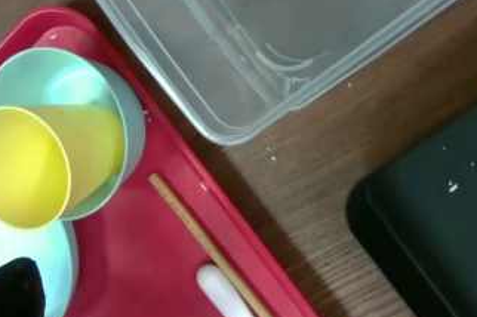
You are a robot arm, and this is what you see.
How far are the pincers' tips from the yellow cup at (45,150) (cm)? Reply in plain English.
Distance from the fingertips to the yellow cup at (45,150): 25.9 centimeters.
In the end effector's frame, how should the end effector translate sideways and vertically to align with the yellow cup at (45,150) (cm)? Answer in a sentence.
Shift 14.8 centimeters to the left and 8.2 centimeters down.
